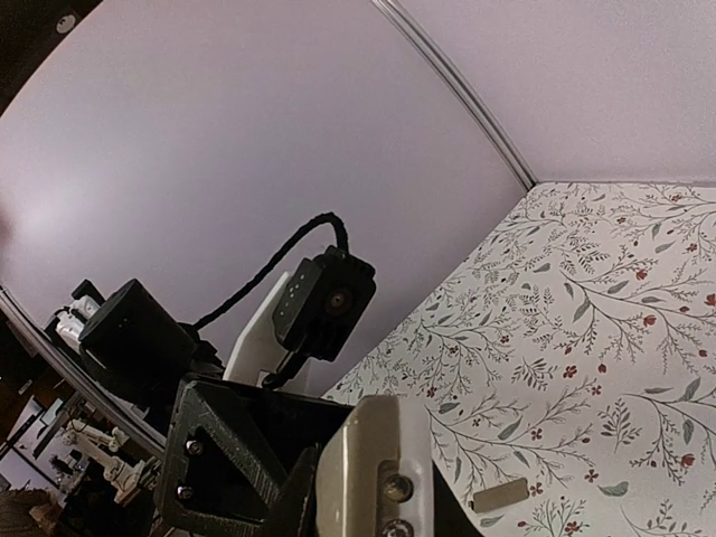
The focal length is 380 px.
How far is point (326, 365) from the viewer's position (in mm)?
769

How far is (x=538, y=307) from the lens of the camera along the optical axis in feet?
1.577

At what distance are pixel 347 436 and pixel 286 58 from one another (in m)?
0.748

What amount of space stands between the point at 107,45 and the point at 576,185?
95.9 cm

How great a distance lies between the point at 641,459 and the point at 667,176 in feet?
1.430

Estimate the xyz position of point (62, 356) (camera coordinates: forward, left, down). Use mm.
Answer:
(646, 652, 195)

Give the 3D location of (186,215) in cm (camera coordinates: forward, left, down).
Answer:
(67.0, 32.8, -9.9)

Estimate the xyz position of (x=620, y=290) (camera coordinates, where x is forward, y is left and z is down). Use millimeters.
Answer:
(385, -313, 27)

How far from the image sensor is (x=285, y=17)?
2.095ft

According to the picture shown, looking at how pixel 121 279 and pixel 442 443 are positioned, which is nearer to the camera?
pixel 442 443

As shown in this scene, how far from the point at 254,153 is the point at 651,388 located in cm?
70.1

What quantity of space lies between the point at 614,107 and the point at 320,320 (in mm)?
551

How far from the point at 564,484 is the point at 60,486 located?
161.08 inches

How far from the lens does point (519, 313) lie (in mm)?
503

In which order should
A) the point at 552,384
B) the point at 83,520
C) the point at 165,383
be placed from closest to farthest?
1. the point at 165,383
2. the point at 552,384
3. the point at 83,520

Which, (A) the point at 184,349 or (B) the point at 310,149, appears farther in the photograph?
(B) the point at 310,149

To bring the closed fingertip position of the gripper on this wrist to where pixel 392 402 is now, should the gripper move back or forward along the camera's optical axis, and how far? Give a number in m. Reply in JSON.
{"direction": "back", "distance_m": 0.024}

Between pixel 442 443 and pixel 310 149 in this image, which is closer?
pixel 442 443

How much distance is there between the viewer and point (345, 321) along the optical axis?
0.621 feet

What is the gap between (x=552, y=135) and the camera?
628 millimetres

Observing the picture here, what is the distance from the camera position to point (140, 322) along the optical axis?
0.197m

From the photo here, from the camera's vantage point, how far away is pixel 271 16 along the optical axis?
631mm

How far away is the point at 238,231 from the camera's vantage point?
2.290ft

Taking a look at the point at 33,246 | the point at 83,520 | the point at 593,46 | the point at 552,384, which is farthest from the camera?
the point at 83,520

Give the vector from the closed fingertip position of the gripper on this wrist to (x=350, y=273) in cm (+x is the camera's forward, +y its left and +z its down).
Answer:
(8.8, 0.5, -5.0)

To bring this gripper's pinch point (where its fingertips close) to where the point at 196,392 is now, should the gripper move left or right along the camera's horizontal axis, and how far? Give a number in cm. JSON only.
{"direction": "left", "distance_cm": 6.5}

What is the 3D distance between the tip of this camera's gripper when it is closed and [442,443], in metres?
0.381
